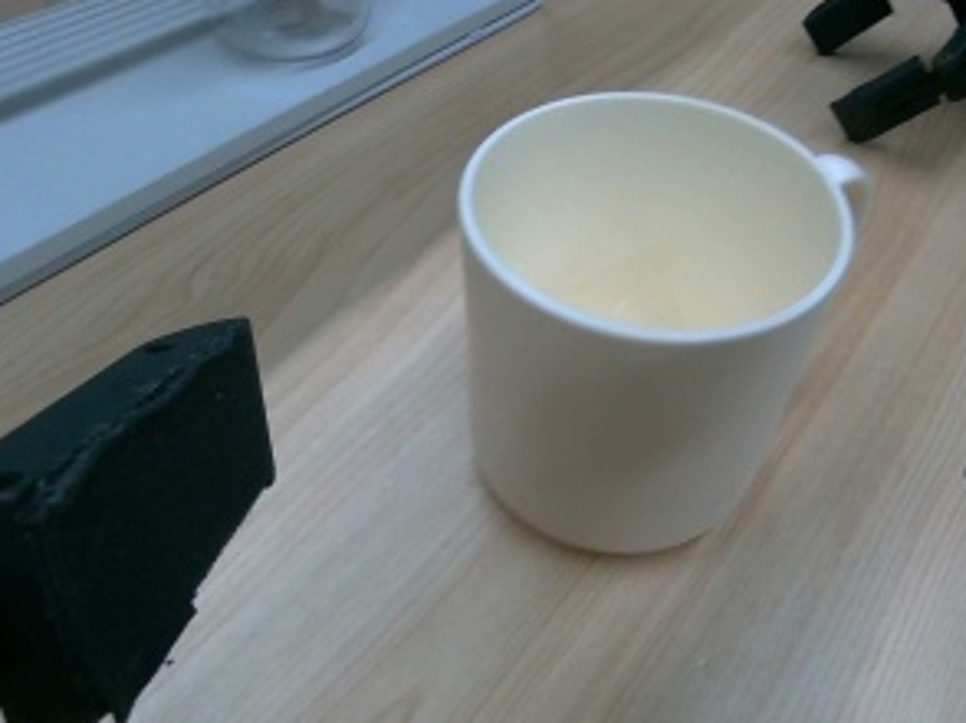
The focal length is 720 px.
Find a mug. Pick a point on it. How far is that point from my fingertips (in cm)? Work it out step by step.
Where the fingertips would meet: at (632, 371), depth ≈ 11.2 cm
Mug: at (658, 218), depth ≈ 19.6 cm
Ahead = object depth - fingertip depth = 19.6 - 11.2 = 8.4 cm
Right of the fingertips ≈ 1.5 cm
Down from the fingertips ≈ -4.0 cm
Straight-line distance = √(ahead² + right² + down²) = √(8.4² + 1.5² + (-4.0)²) = 9.4 cm
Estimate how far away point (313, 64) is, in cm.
31.3
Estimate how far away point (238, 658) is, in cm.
17.3
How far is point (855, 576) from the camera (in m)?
0.196
